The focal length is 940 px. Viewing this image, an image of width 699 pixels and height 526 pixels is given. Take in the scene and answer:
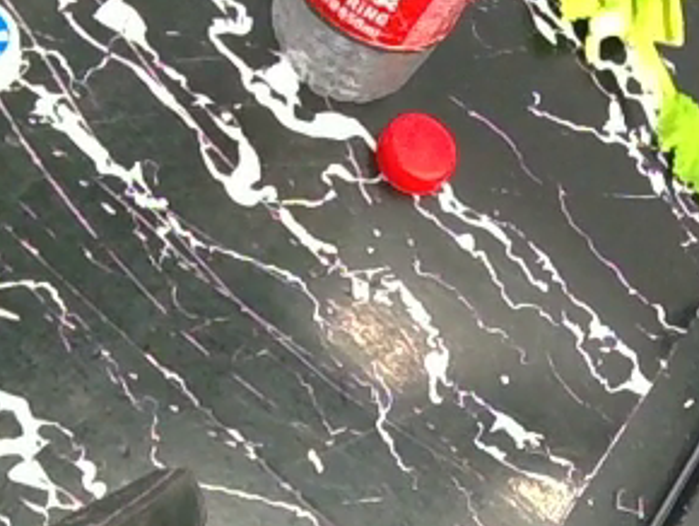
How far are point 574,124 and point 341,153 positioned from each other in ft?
0.39

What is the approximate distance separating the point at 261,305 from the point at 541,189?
0.14 meters

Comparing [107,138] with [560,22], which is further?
[560,22]

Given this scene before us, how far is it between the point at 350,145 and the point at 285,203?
4.0 cm

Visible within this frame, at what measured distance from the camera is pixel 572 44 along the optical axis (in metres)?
0.45

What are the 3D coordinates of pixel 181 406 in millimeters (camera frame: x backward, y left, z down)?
(-328, 57, 50)

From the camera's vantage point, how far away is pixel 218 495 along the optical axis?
1.051ft

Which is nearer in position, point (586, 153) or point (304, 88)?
point (304, 88)

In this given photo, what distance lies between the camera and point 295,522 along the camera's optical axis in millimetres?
325

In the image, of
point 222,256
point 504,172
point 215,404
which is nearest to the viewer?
point 215,404

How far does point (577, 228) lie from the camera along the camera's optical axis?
0.41 m

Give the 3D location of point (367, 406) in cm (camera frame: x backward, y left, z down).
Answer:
(-35.0, -0.7, 5.4)

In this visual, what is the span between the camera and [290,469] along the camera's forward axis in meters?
0.33

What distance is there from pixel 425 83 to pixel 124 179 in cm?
13.7

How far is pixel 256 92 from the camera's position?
386 millimetres

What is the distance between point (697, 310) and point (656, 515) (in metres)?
0.10

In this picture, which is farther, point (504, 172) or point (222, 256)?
point (504, 172)

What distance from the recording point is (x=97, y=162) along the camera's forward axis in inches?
13.92

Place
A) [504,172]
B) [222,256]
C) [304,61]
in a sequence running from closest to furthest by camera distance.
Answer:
1. [222,256]
2. [304,61]
3. [504,172]

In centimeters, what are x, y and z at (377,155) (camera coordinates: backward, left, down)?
(-39.3, -1.2, -4.3)

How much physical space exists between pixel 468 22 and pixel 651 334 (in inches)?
6.42

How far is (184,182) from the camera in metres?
0.36

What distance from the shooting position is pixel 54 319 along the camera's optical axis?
0.33m
